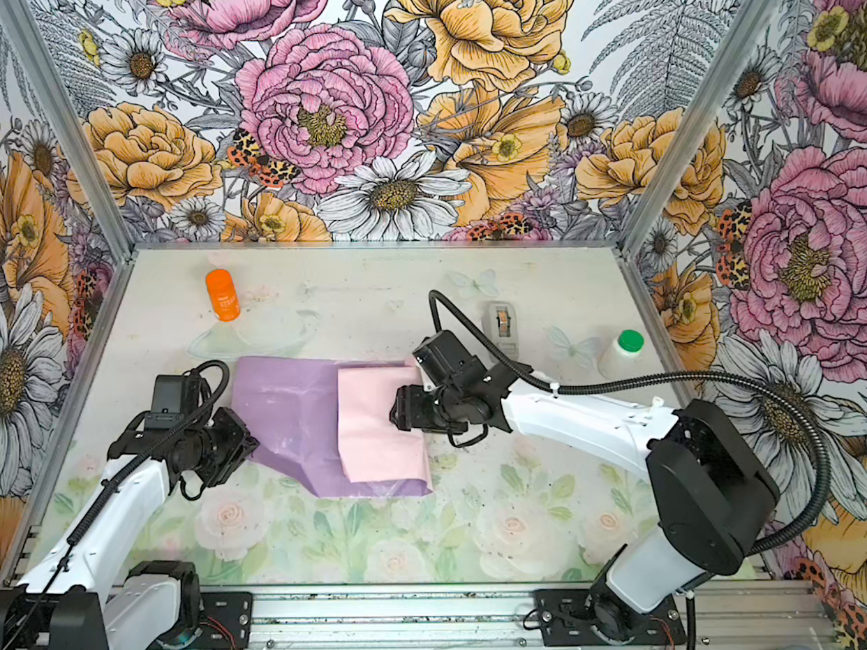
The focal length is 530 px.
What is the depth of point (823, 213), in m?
0.771
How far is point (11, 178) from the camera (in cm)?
87.7
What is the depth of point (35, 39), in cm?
90.2
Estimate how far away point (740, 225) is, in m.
0.934
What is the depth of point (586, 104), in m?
1.025
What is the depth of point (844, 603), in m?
0.734
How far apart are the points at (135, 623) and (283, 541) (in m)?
0.303
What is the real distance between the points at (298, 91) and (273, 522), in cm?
76.1
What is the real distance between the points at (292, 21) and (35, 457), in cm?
88.4
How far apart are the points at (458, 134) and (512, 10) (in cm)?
24.3
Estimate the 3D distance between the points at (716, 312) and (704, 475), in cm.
66.9
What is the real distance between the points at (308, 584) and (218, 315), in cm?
54.0
